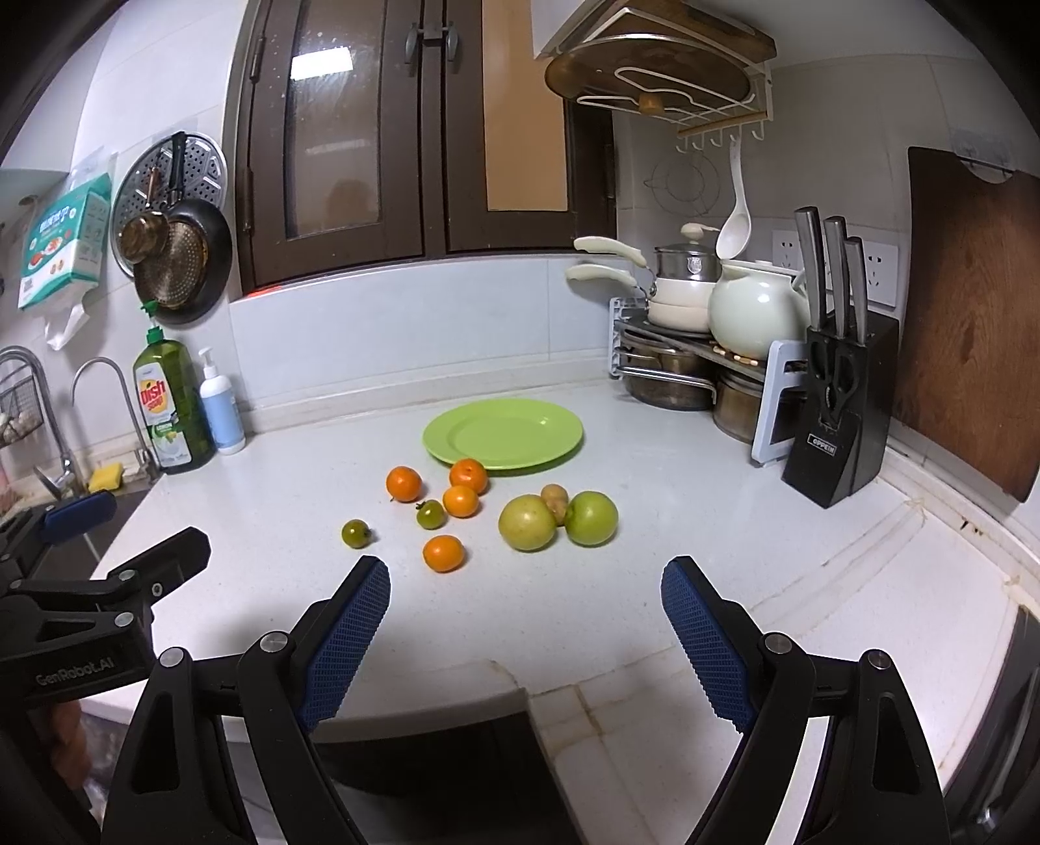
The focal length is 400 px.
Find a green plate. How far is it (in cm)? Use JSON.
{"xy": [511, 432], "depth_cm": 57.2}
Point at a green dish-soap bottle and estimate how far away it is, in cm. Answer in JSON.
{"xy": [189, 435], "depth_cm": 48.6}
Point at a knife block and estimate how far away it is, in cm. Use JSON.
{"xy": [836, 455], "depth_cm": 35.5}
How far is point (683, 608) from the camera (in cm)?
9.7
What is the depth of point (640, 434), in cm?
56.5
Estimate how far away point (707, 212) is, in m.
0.582
